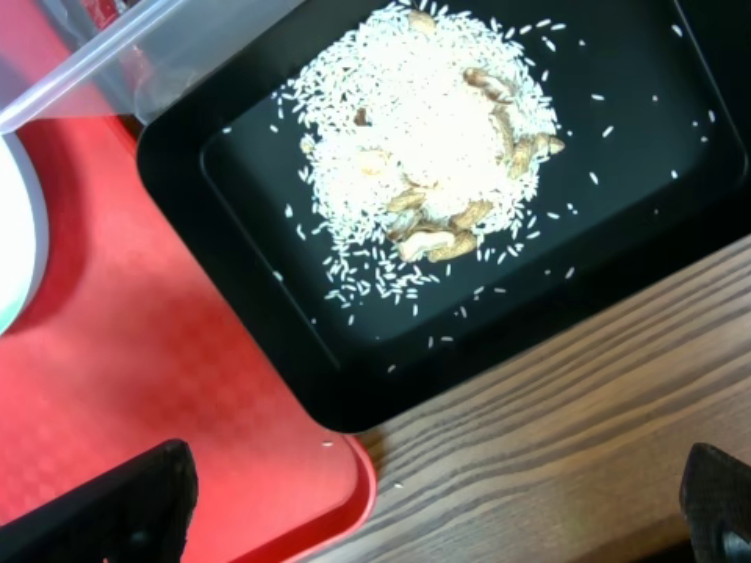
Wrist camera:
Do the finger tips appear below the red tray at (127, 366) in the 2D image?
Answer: yes
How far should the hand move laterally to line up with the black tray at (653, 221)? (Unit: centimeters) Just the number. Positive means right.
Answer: 11.0
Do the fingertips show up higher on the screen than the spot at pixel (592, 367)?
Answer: no
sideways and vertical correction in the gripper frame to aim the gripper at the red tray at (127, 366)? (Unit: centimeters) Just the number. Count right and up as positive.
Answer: -19.8, -11.1
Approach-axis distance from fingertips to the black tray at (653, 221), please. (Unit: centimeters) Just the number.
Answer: 18.1
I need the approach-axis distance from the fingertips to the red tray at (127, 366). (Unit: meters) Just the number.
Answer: 0.195
